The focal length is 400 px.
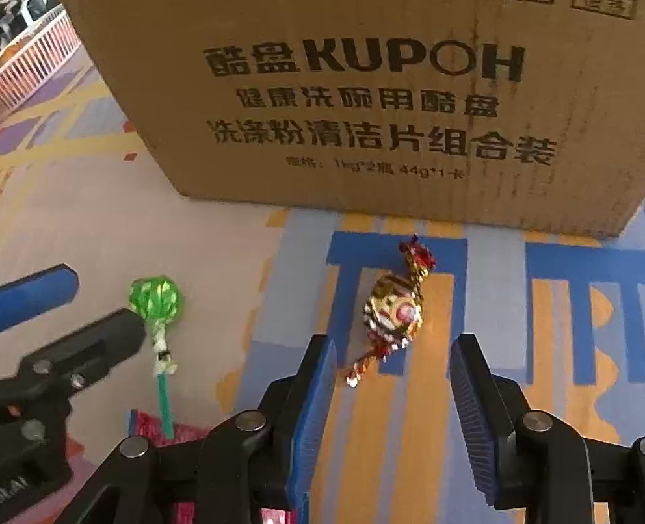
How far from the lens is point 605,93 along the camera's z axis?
3.35 inches

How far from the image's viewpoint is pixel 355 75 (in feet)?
0.37

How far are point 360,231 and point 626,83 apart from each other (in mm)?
128

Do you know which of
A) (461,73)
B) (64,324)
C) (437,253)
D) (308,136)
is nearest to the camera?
(461,73)

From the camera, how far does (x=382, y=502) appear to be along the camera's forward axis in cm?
12.4

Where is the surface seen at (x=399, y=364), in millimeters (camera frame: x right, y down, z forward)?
(29, 40, 149)

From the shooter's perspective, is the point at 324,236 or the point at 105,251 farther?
the point at 105,251

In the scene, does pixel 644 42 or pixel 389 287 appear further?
pixel 389 287

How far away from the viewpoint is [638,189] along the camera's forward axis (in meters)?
0.11

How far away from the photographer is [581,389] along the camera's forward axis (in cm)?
12.3

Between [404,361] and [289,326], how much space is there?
5.1 cm

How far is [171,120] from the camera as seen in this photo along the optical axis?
159mm

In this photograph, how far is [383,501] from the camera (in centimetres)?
12.4

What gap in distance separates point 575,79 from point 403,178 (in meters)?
0.08

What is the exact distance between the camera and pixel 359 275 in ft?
0.56

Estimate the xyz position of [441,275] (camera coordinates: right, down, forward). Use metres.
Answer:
(0.050, 0.006, 0.162)

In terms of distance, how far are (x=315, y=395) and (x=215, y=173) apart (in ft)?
0.44

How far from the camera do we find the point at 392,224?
0.591 feet

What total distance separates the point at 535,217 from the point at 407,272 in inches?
2.32

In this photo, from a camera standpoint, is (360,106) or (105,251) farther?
(105,251)

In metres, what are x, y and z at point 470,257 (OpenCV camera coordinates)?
(0.063, -0.001, 0.163)

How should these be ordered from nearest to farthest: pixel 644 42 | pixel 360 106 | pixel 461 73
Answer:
pixel 644 42 → pixel 461 73 → pixel 360 106

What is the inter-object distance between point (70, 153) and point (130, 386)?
242 mm
